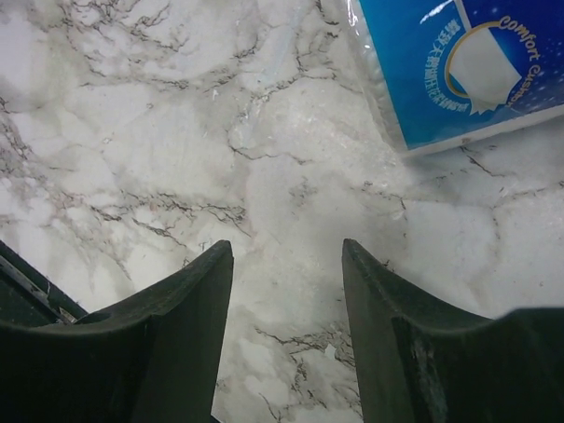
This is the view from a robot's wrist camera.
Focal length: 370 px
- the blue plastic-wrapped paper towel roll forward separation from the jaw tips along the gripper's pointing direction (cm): 0.8
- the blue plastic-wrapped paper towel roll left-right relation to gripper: right
